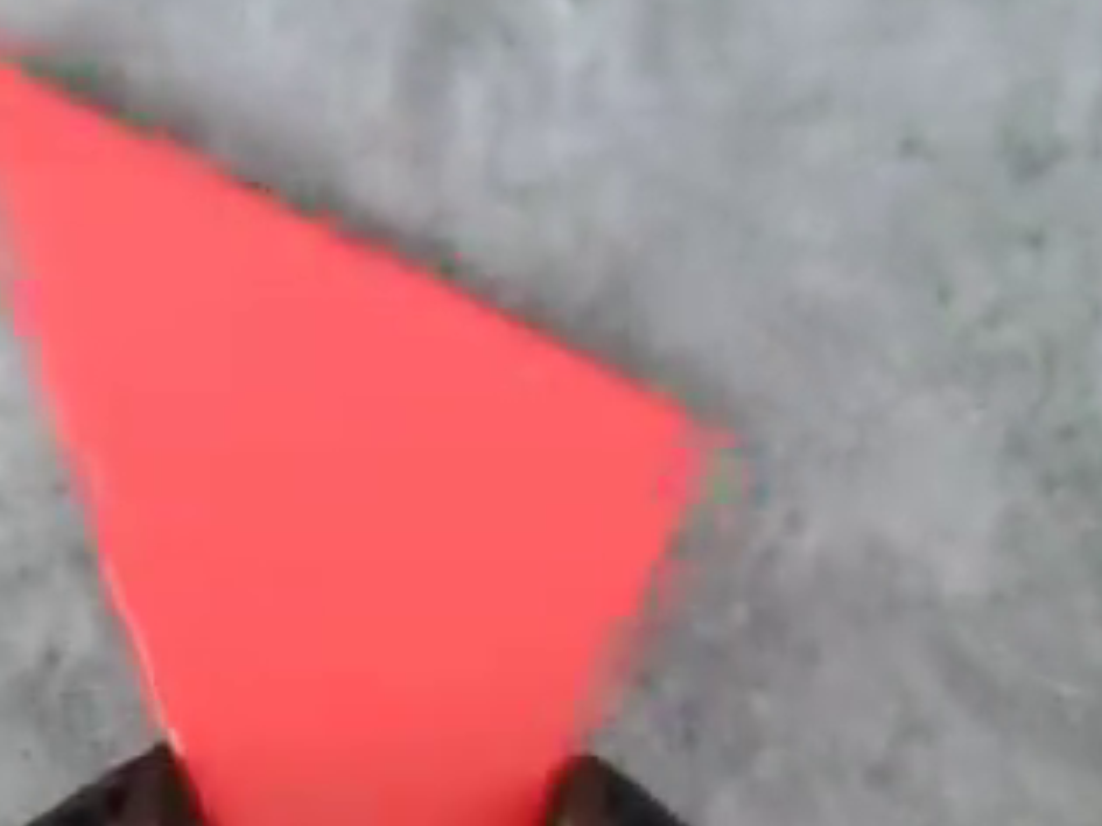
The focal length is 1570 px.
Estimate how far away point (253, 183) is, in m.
0.13
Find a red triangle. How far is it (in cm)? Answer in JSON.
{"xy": [386, 516], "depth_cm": 12.6}
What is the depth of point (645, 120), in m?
0.12
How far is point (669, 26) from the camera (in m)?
0.12
